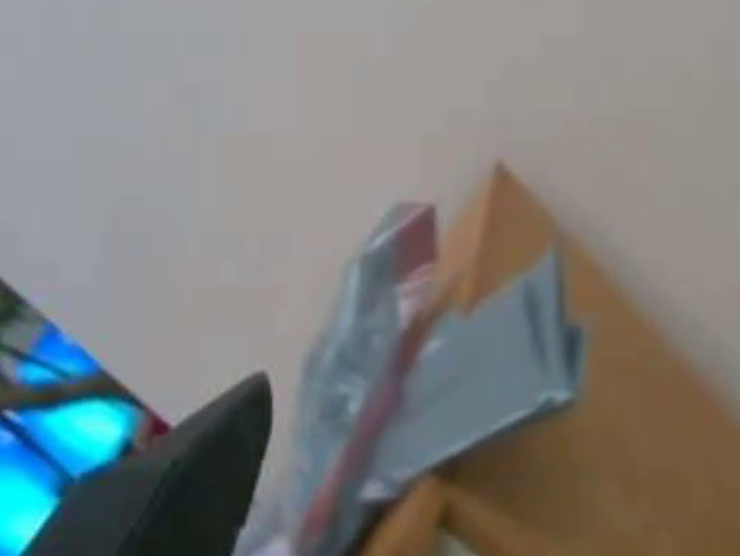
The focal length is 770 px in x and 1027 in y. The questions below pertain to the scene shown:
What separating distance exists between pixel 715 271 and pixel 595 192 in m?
0.135

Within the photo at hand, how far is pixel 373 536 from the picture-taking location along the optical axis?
16.37 inches

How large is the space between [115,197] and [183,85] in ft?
0.404

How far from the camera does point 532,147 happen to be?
704 millimetres

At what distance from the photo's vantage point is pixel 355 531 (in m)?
0.411

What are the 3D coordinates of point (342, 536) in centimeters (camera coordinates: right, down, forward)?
(-1.3, 10.2, 41.3)

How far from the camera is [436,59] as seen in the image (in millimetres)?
699

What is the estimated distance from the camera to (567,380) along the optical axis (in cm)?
36.6

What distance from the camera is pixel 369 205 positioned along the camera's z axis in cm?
76.2

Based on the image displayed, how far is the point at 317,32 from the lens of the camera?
0.719 m

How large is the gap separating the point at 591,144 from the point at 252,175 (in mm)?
328

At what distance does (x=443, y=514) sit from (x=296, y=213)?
43.1cm

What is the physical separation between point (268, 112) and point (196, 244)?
0.139 meters

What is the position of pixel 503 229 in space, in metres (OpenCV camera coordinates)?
(0.106, -0.030, 0.601)

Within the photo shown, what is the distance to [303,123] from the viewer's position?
2.468ft

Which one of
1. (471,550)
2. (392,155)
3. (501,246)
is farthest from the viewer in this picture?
(392,155)

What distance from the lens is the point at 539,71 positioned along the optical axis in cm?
68.1

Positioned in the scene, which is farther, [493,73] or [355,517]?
[493,73]

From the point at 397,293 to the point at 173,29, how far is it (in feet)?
1.179

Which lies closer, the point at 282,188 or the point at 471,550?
the point at 471,550

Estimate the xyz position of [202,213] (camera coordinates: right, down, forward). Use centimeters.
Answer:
(-16.0, -4.8, 81.2)

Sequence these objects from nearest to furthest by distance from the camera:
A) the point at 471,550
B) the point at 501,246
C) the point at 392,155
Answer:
the point at 471,550 → the point at 501,246 → the point at 392,155

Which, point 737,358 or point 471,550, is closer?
point 471,550
